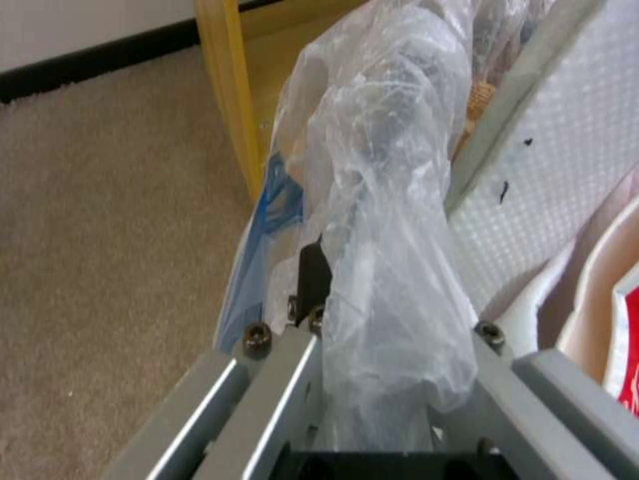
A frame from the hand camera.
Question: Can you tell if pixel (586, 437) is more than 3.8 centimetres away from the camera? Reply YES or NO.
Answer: YES

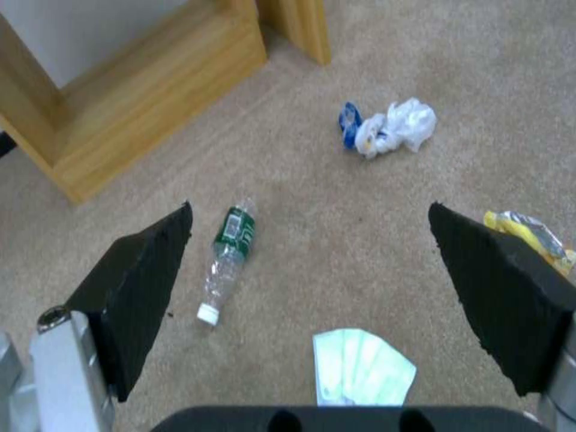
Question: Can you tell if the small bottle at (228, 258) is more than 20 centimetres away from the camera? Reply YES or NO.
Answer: YES

